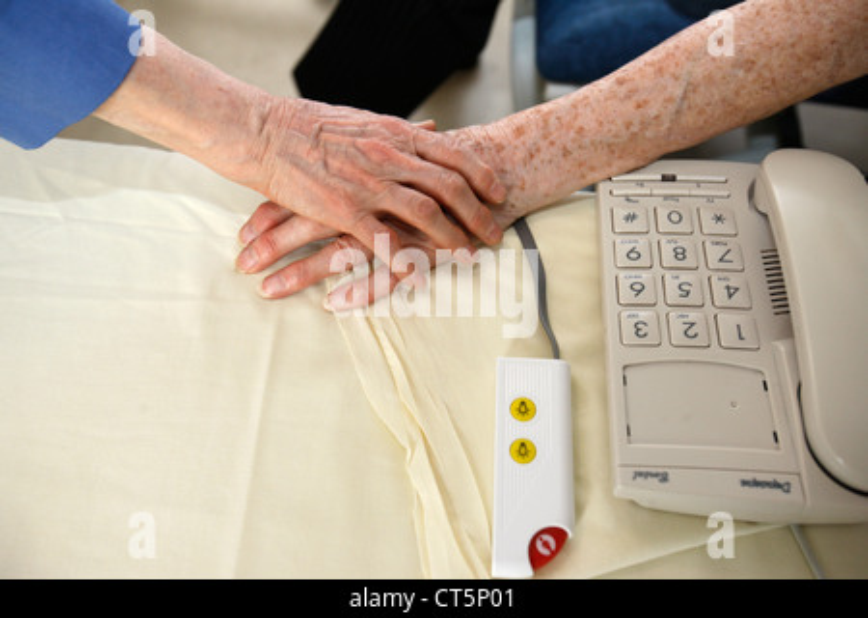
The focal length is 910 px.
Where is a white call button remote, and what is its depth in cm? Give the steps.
Position in the image: (531, 466)
Opposite edges: (527, 576), (537, 360)
Size in the image = √((537 - 527)² + (576 - 360)²) = 216 px
Actual size ≈ 12.5 cm
Depth = focal length × actual size / size in the image = 910 × 12.5 / 216 = 52.7 cm
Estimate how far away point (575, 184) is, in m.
0.65
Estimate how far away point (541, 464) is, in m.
0.53
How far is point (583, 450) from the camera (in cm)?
54.5
